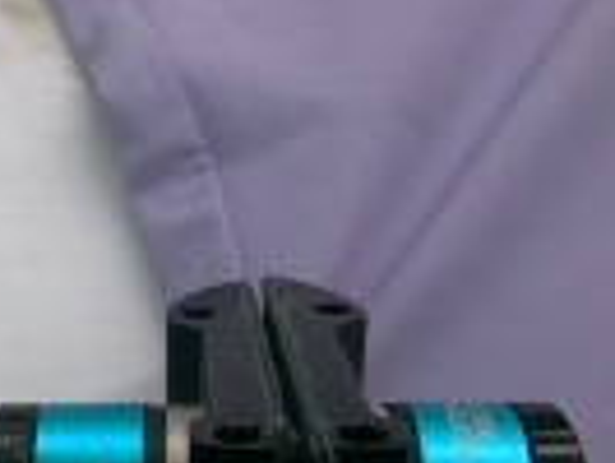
The point at 289,321 — depth? No need to be exact. -> Depth: 0.10 m.
Range to the point at 261,266? No need to be exact. -> The camera is 0.13 m from the point at 261,266.
the depth at the point at 20,243? No need to be exact. -> It's 0.13 m away.
What's the distance between the point at 261,266 and the point at 284,344? No need to be exact. -> Close to 0.03 m.
